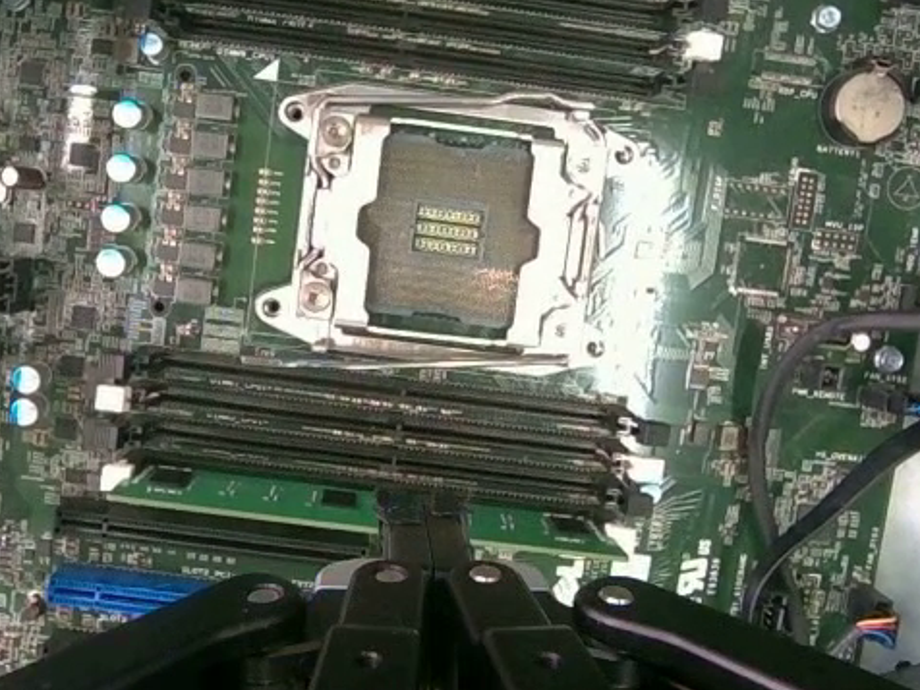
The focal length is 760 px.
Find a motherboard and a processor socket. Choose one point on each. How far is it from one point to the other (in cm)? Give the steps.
Motherboard: pixel (356, 198), depth ≈ 21.1 cm
Processor socket: pixel (451, 215), depth ≈ 21.6 cm
Offset in the image plane ≈ 2.7 cm
Depth offset = 21.6 - 21.1 = 0.5 cm
Distance = √(offset in the image plane² + depth offset²) = √(2.7² + 0.5²) = 2.7 cm
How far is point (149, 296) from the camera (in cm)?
22.0
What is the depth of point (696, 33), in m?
0.20
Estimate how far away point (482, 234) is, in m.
0.22
